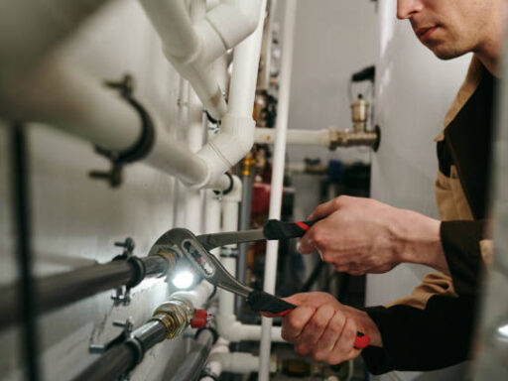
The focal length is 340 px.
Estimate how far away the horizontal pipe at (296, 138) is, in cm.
113.8
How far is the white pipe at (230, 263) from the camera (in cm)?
88.2
